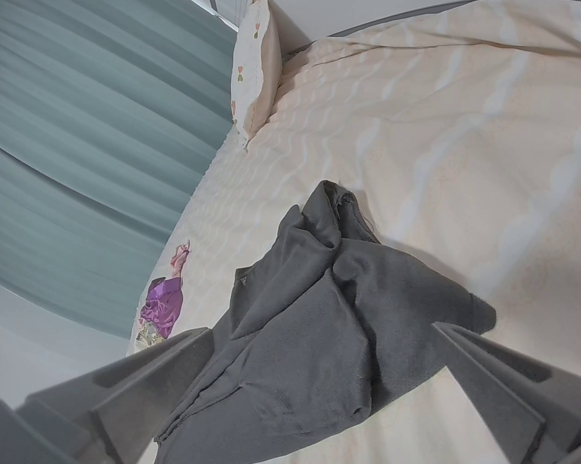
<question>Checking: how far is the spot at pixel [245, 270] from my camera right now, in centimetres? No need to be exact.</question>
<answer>It's roughly 30 cm from the lens.</answer>
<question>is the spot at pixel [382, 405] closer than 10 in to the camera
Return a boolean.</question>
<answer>true</answer>
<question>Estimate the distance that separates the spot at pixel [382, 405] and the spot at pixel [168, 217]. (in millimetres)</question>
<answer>About 1958 mm, straight-line.</answer>
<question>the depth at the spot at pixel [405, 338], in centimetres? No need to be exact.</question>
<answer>Estimated at 12 cm.</answer>
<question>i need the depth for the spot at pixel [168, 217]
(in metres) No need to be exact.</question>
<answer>1.77 m, roughly.</answer>
